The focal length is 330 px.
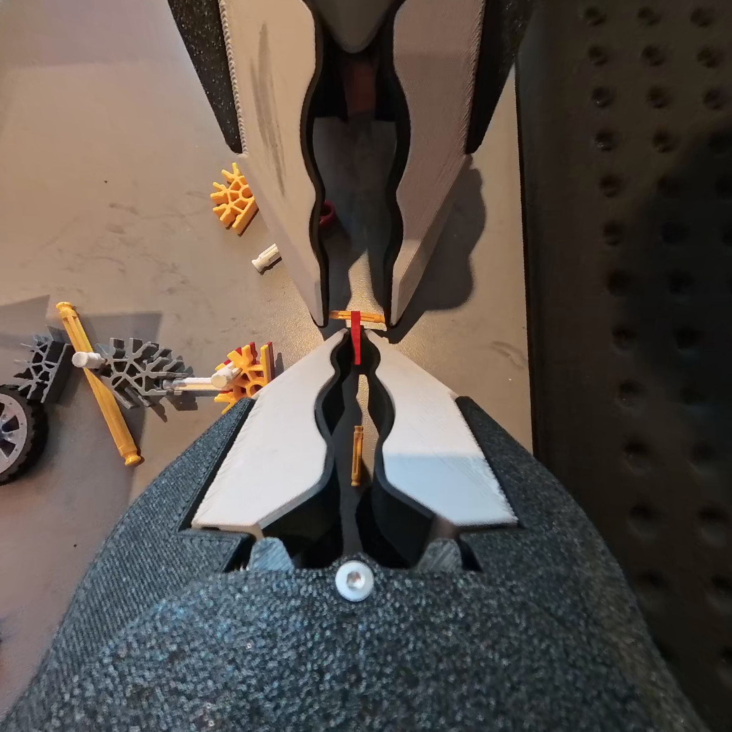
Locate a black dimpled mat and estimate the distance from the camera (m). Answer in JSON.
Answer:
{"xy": [651, 273], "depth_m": 0.132}

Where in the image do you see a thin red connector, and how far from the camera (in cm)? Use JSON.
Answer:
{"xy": [356, 347], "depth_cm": 13.3}

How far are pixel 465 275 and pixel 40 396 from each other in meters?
0.208

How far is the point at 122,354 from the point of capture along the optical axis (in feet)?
0.452

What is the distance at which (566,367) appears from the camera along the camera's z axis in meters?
0.132

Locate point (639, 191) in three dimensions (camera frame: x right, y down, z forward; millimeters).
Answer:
(113, -72, 138)

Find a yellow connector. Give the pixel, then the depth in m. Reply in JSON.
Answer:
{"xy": [233, 198], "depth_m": 0.167}

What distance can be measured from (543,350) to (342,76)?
0.431ft

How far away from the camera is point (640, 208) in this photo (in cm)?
13.7

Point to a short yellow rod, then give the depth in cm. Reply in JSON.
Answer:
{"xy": [370, 317], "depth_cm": 14.4}

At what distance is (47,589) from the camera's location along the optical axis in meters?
0.142

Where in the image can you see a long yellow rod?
(96, 384)

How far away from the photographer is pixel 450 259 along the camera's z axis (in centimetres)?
16.0

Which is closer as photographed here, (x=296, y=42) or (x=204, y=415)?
(x=296, y=42)

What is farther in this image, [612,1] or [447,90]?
[612,1]

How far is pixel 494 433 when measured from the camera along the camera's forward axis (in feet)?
0.273

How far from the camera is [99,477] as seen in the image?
0.149m

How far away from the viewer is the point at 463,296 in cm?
15.7

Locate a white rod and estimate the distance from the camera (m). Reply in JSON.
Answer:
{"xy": [266, 261], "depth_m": 0.159}

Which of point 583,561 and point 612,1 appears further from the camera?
point 612,1

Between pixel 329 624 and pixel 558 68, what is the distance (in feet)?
0.726

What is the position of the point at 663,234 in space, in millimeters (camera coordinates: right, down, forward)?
(120, -53, 135)
